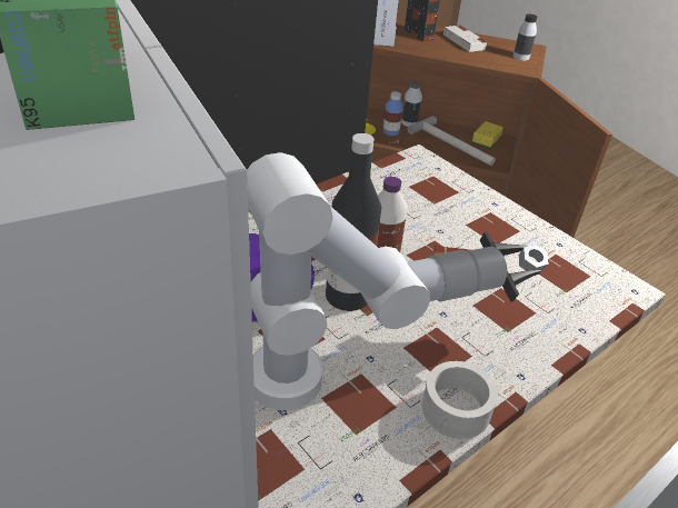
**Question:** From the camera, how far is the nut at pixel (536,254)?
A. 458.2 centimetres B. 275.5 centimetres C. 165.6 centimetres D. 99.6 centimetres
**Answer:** D

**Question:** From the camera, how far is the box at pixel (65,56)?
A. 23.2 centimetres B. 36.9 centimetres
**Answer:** B

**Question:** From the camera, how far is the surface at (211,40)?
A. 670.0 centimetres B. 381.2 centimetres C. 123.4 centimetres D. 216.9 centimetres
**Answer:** C

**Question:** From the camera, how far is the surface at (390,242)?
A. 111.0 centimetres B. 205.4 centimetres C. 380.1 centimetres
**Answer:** A

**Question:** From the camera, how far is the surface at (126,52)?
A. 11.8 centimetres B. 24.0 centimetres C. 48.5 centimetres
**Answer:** C

